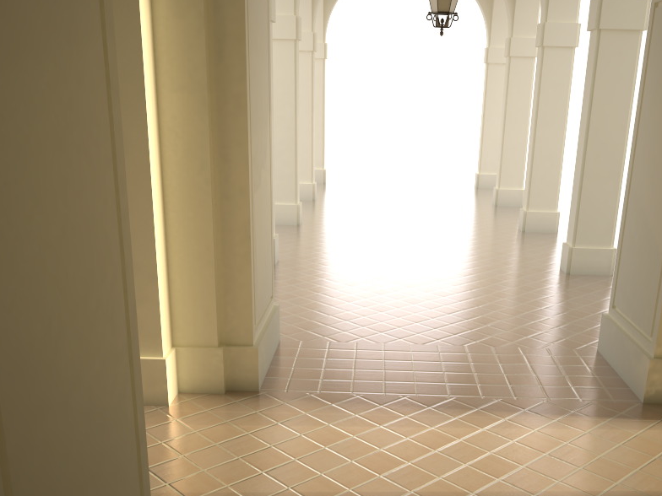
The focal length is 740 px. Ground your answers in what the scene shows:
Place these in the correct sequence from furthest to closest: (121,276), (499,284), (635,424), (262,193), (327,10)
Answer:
(327,10) → (499,284) → (262,193) → (635,424) → (121,276)

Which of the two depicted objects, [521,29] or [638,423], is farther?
[521,29]

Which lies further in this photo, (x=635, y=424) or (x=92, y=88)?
(x=635, y=424)

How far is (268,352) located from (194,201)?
1.74 metres

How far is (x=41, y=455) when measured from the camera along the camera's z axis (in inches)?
94.4

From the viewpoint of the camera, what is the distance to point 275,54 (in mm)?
15001

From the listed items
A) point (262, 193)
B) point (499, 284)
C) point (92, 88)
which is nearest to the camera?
point (92, 88)

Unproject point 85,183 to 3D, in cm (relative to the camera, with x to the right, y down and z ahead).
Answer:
(-90, -23, 282)

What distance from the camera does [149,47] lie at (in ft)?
19.7

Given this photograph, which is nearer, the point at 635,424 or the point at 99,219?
the point at 99,219

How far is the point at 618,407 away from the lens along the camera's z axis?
20.9 feet

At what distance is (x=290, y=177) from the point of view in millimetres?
15431

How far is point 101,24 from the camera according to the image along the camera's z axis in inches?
120

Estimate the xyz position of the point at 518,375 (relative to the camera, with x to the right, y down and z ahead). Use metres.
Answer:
(1.85, 1.25, 7.13)

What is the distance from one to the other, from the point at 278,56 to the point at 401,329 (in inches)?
319

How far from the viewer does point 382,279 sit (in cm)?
1102

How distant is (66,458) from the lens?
2585 mm

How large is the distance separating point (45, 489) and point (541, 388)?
531 centimetres

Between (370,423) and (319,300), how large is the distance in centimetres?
388

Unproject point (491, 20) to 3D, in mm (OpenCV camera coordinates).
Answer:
(4604, -6415, 21951)

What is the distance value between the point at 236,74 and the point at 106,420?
3.84m

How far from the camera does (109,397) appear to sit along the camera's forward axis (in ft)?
9.90

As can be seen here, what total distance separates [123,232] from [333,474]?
271 centimetres
